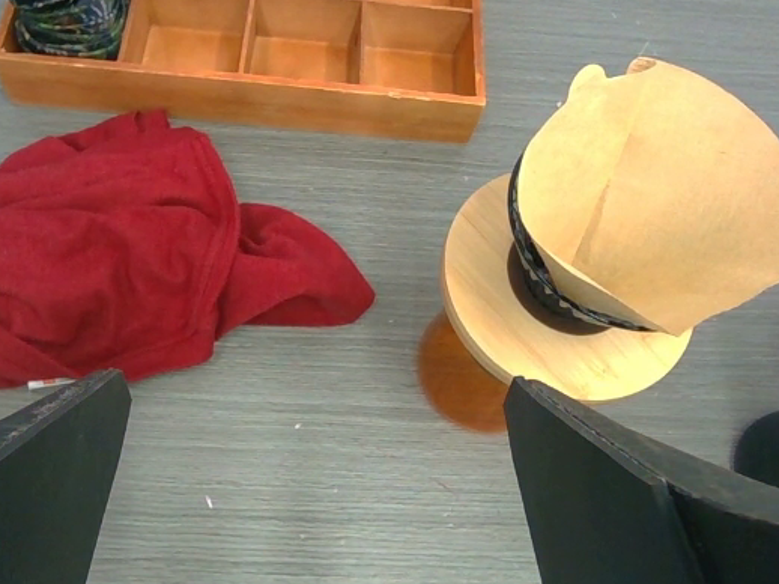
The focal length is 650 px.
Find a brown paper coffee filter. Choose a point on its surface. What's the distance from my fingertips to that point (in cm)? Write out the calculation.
Where the fingertips would meet: pixel (312, 391), depth ≈ 14.9 cm
Brown paper coffee filter: pixel (662, 188), depth ≈ 27.1 cm
Forward = object depth − fingertip depth = 27.1 − 14.9 = 12.2 cm
Right of the fingertips ≈ 14.5 cm
Down from the fingertips ≈ -7.0 cm
Total distance = √(forward² + right² + down²) = √(12.2² + 14.5² + (-7.0)²) = 20.2 cm
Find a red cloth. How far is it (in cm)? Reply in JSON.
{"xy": [81, 264], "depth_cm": 38.4}
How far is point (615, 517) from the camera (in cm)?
9.4
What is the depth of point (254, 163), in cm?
47.7
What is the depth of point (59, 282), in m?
0.373
